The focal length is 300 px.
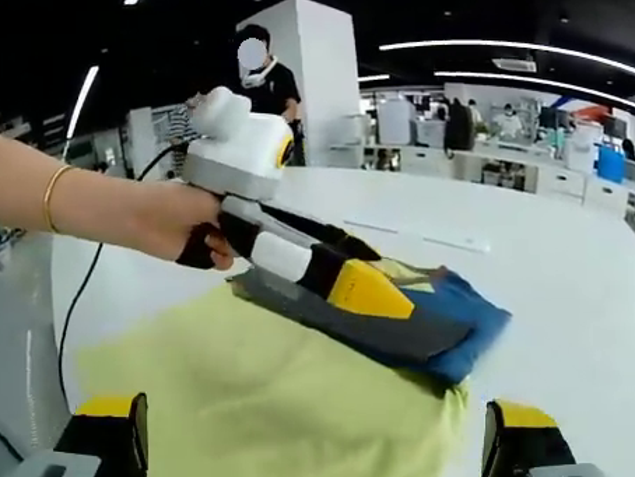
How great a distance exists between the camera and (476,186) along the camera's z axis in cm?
90.2

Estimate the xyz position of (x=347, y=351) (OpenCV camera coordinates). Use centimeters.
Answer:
(2.9, 10.7, 26.6)

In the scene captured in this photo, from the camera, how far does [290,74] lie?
156.2 cm

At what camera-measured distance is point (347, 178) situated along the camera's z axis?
111.0 cm

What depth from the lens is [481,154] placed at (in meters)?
2.070

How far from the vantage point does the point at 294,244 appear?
15.7 cm

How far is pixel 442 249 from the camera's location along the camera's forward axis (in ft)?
1.546

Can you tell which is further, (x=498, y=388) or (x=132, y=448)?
(x=498, y=388)

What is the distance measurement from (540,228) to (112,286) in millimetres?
880

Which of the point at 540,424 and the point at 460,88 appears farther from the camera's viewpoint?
the point at 460,88

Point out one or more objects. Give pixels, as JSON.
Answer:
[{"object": "wide white table", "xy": [607, 305]}]

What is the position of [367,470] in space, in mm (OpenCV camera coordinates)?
(34, 152, 149)

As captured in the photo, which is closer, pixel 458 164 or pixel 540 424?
pixel 540 424

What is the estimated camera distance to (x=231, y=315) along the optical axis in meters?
0.332

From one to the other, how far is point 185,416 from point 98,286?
0.381 meters

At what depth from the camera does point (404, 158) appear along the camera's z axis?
92.24 inches

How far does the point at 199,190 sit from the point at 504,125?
19.666 ft

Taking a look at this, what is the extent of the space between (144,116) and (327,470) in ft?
21.344
